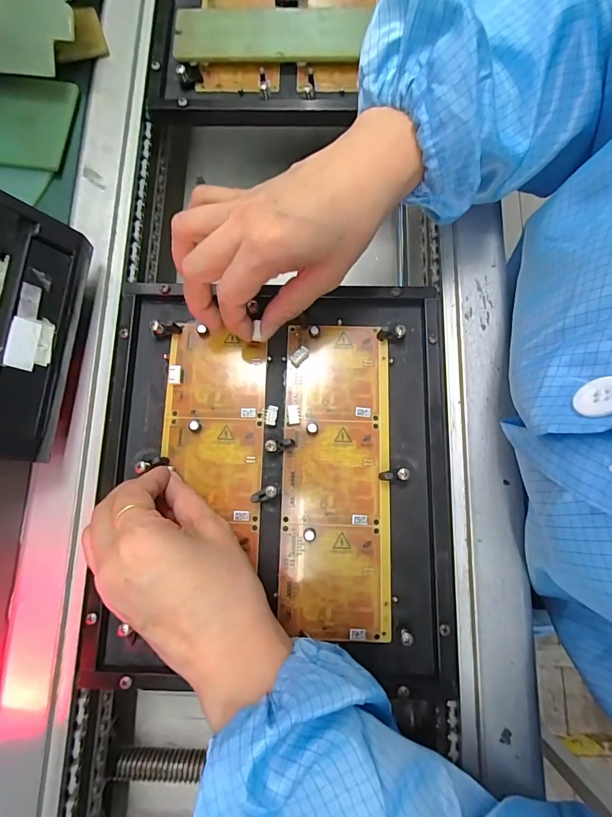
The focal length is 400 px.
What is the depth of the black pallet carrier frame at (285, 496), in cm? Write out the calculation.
Edges: (173, 285), (173, 689)
Real span ≈ 27.6 cm
Span in the image = 689 - 285 = 404 px
Depth = focal length · real span / span in the image = 400 · 27.6 / 404 = 27.3 cm
